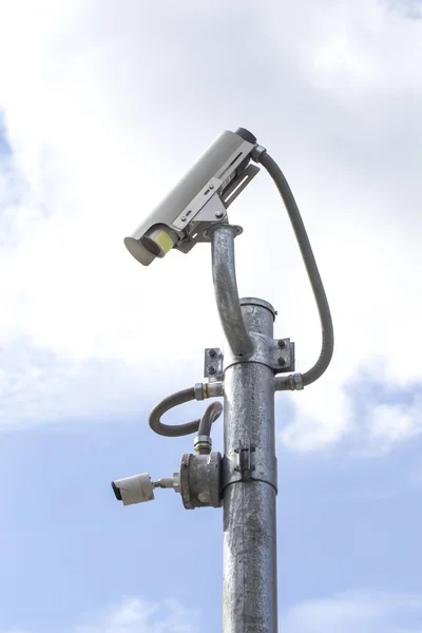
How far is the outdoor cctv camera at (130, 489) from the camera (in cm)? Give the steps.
Edge pixels: (114, 495), (153, 485)
True size: about 18.0 cm
Apparent size = sqrt((153 - 114)^2 + (495 - 485)^2) = 40 px
Focal length: about 930 px
Distance from the camera = focal length * true size / apparent size = 930 * 18.0 / 40 = 418.5 cm
